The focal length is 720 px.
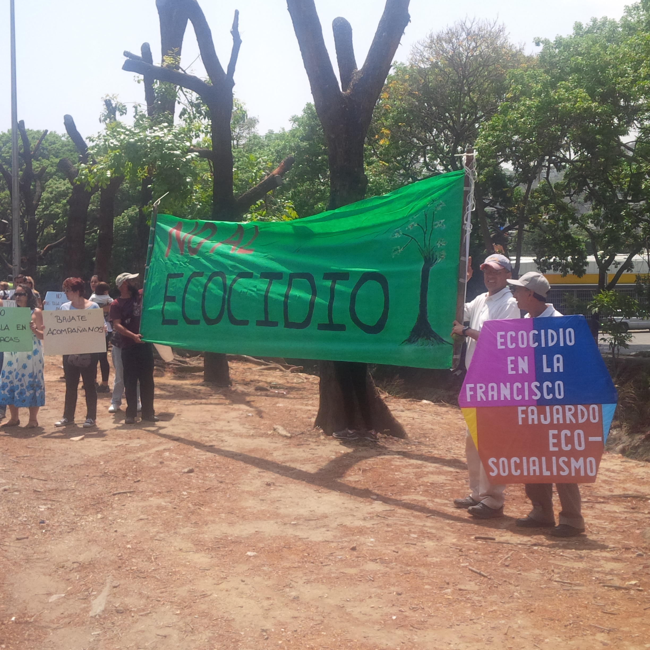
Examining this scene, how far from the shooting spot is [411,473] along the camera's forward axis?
22.6ft

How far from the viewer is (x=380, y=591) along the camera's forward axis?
13.5 ft

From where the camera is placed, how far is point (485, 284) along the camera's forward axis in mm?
5449

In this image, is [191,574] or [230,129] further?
[230,129]

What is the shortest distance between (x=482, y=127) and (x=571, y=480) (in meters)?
19.5

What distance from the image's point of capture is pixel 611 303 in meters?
17.7

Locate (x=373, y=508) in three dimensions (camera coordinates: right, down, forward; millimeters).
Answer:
(390, 1466, 5805)

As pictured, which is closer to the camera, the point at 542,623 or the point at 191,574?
the point at 542,623

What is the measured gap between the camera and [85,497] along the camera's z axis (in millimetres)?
6078

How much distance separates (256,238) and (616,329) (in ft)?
41.6

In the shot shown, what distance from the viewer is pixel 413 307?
647 cm

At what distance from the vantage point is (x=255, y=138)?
47375mm

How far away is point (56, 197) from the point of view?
121 feet

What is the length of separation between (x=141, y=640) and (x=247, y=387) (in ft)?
31.5

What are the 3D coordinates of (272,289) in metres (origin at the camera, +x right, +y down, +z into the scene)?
(-0.55, -0.38, 7.59)

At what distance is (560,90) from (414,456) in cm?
1454

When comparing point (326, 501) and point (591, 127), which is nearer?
point (326, 501)

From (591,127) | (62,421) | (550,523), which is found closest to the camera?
(550,523)

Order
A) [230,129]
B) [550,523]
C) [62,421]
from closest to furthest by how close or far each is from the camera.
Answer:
[550,523], [62,421], [230,129]

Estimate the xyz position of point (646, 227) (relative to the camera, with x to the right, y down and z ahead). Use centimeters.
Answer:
(816, -246, 1841)

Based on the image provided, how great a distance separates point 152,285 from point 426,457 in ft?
12.5

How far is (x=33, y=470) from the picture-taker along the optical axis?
22.6ft

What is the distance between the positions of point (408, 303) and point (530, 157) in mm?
16390
